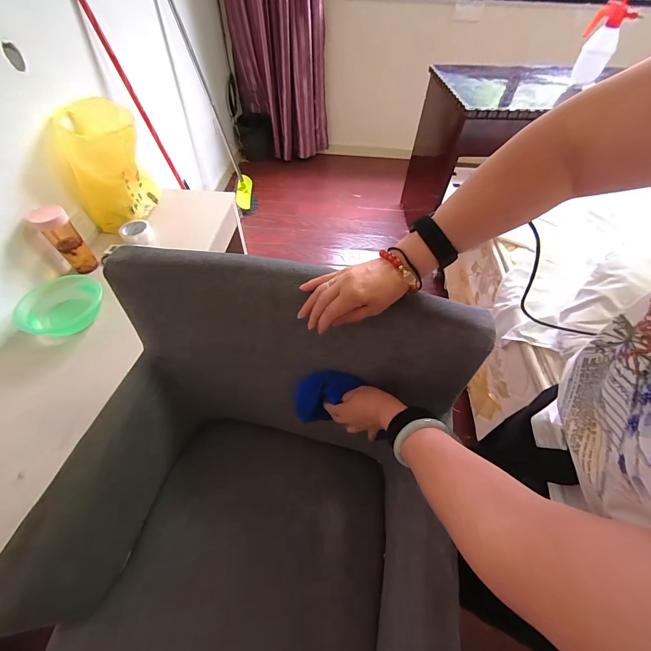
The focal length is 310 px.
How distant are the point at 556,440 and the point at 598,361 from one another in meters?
0.100

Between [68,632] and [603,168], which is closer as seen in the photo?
[603,168]

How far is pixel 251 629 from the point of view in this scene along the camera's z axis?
53.0 centimetres

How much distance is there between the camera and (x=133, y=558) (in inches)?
23.01

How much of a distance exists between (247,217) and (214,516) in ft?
5.863

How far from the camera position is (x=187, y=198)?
1.273 metres

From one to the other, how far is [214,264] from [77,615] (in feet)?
2.083

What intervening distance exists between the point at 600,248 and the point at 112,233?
1.636m

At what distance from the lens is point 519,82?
144.1 cm

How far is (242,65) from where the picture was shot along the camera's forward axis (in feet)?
6.540

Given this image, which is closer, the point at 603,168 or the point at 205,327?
the point at 603,168

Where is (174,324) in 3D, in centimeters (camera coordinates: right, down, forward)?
(-24.9, -0.1, 50.7)

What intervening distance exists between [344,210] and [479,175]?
1900mm

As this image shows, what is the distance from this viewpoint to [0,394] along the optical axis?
0.741 metres

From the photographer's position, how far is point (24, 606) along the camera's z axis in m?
0.423

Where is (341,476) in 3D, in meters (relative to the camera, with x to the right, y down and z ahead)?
(0.036, 0.340, 0.694)

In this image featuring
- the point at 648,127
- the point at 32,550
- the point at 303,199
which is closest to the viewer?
the point at 648,127

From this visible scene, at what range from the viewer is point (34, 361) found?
0.794 meters

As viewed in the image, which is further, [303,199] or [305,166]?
[305,166]

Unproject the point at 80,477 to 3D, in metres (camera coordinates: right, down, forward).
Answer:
(-0.384, 0.238, 0.482)

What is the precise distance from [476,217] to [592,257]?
0.899 meters

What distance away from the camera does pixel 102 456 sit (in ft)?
1.667

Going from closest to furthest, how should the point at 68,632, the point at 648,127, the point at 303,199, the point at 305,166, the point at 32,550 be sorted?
the point at 648,127 < the point at 32,550 < the point at 68,632 < the point at 303,199 < the point at 305,166
